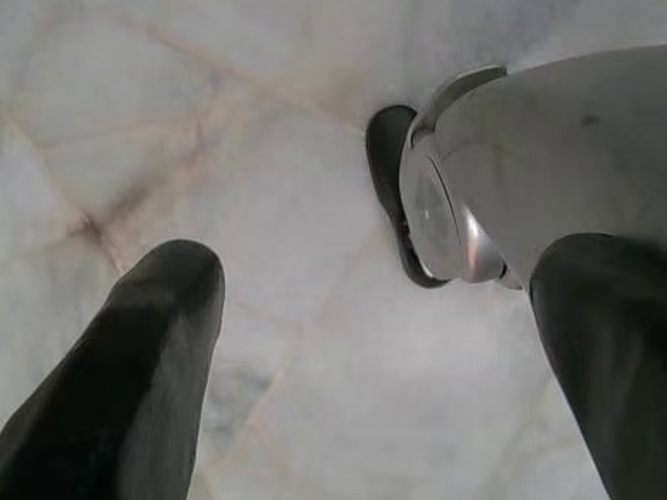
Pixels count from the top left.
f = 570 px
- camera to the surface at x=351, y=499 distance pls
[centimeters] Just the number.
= 65.8
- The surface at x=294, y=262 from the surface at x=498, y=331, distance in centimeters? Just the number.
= 23.1
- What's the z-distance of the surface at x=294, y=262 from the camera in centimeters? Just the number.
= 59.6
